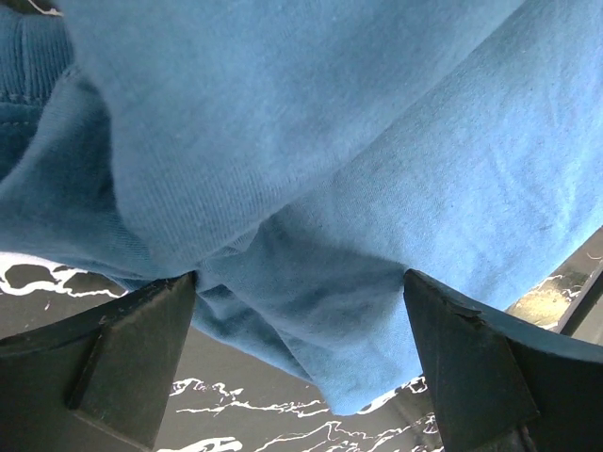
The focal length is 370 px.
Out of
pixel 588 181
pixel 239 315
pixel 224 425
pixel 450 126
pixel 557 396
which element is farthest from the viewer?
pixel 224 425

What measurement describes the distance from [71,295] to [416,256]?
0.132 meters

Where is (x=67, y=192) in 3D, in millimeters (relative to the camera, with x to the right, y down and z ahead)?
(-53, -8, 81)

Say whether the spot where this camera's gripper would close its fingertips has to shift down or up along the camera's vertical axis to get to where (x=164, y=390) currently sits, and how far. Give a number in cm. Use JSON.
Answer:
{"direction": "down", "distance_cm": 3.3}

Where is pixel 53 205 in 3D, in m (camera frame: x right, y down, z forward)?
(-0.055, -0.005, 0.081)

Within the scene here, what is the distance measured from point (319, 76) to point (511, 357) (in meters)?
0.068

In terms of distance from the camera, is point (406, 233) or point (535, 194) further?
point (535, 194)

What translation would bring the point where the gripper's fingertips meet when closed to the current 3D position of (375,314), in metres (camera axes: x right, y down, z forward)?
(0.031, 0.015, -0.002)

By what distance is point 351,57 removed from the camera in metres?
0.071

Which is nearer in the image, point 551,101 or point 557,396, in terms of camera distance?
point 557,396

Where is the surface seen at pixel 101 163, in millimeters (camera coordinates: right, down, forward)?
(-45, -15, 82)

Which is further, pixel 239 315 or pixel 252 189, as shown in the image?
pixel 239 315

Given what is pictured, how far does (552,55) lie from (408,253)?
0.287ft

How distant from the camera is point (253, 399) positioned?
0.670ft

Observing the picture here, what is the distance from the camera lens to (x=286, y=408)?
8.68 inches

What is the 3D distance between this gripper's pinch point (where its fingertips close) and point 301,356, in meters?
0.033

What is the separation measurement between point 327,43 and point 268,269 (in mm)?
72

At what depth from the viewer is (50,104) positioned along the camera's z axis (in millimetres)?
81

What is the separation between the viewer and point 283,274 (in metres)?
0.123

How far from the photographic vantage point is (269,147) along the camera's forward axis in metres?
0.067

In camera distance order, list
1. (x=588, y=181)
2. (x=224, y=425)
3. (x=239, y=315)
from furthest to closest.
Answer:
(x=224, y=425) → (x=588, y=181) → (x=239, y=315)

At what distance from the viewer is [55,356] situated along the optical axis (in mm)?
66

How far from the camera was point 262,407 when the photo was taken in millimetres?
210

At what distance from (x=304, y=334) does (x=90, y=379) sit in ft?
0.260

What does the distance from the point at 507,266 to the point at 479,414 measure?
10.6cm

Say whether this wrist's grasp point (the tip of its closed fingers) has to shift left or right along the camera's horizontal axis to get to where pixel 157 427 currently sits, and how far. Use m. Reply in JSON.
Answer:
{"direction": "left", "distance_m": 0.044}

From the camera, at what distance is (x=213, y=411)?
0.195 metres
